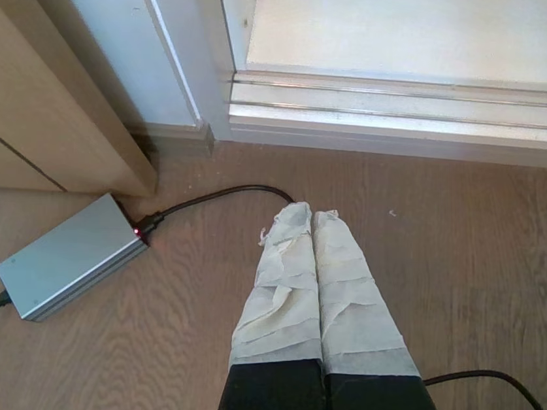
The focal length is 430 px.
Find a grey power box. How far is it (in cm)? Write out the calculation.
Pixel: (76, 255)
Edge pixels: (11, 298), (129, 221)
Apparent size = √((129 − 11)² + (298 − 221)²) = 141 px
True size ≈ 21.0 cm
Depth = focal length × true size ÷ apparent size = 430 × 21.0 ÷ 141 = 64.0 cm
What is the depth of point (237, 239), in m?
0.719
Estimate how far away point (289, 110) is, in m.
0.711
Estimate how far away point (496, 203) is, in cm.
72.0
